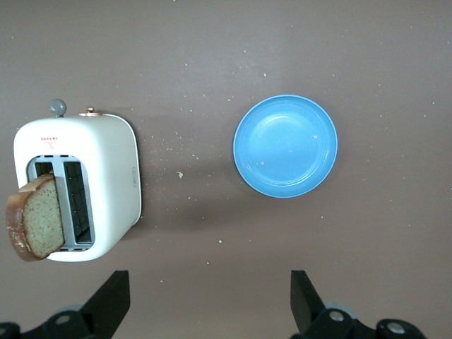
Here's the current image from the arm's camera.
- Quick one: is the blue plate under 140 mm wide?
- Nope.
- Can you measure the blue plate @ (285, 145) to the white toaster @ (106, 176)? Tell me briefly.
- roughly 327 mm
